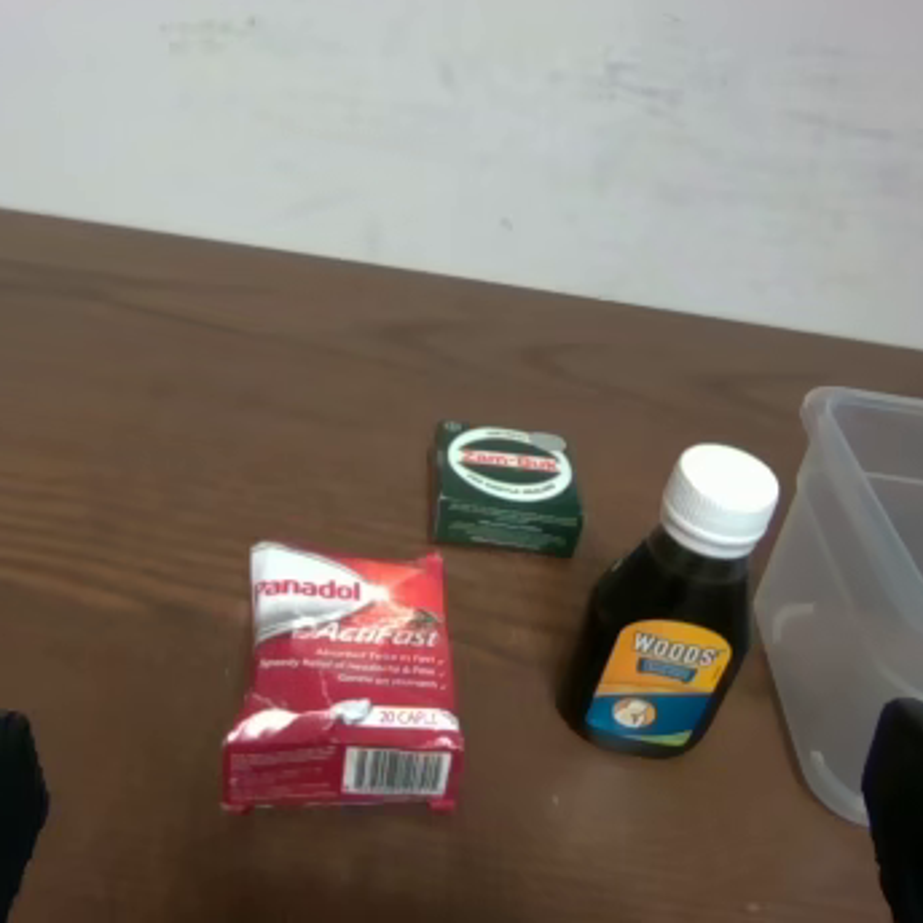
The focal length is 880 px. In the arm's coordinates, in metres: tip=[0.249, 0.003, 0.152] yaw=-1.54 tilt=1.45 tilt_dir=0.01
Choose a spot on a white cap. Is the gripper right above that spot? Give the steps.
White cap: pixel (723, 492)
Going straight down, the gripper lands: below the picture
Offset right in the picture ≈ 0.088 m
Offset up in the picture ≈ 0.131 m
Picture right, in the arm's axes = (cos(yaw), sin(yaw)) = (cos(-1.54), sin(-1.54)) = (0.031, -1.000)
Picture up, in the arm's axes = (-sin(yaw), cos(yaw)) = (1.000, 0.031)
Move = offset right × picture right + offset up × picture up = 0.088 × (0.031, -1.000) + 0.131 × (1.000, 0.031) = (0.134, -0.084) m
Target = tip + move = (0.249, 0.003) + (0.134, -0.084) = (0.383, -0.081) m
Distance to move = √(0.134² + (-0.084)²) = 0.158 m
Lined up (within 0.02 m)? 0.158 ≥ 0.02, so no
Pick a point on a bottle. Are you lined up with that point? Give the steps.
Bottle: pixel (661, 645)
Going straight down, the gripper lands: below the picture
Offset right in the picture ≈ 0.087 m
Offset up in the picture ≈ 0.127 m
Picture right, in the arm's axes = (cos(yaw), sin(yaw)) = (cos(-1.54), sin(-1.54)) = (0.031, -1.000)
Picture up, in the arm's axes = (-sin(yaw), cos(yaw)) = (1.000, 0.031)
Move = offset right × picture right + offset up × picture up = 0.087 × (0.031, -1.000) + 0.127 × (1.000, 0.031) = (0.130, -0.083) m
Target = tip + move = (0.249, 0.003) + (0.130, -0.083) = (0.379, -0.080) m
Distance to move = √(0.130² + (-0.083)²) = 0.154 m
Lined up (within 0.02 m)? 0.154 ≥ 0.02, so no
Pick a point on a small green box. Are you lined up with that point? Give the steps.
Small green box: pixel (508, 497)
Going straight down, the gripper lands: below the picture
Offset right in the picture ≈ 0.053 m
Offset up in the picture ≈ 0.233 m
Picture right, in the arm's axes = (cos(yaw), sin(yaw)) = (cos(-1.54), sin(-1.54)) = (0.031, -1.000)
Picture up, in the arm's axes = (-sin(yaw), cos(yaw)) = (1.000, 0.031)
Move = offset right × picture right + offset up × picture up = 0.053 × (0.031, -1.000) + 0.233 × (1.000, 0.031) = (0.235, -0.046) m
Target = tip + move = (0.249, 0.003) + (0.235, -0.046) = (0.484, -0.043) m
Distance to move = √(0.235² + (-0.046)²) = 0.239 m
Lined up (within 0.02 m)? 0.239 ≥ 0.02, so no
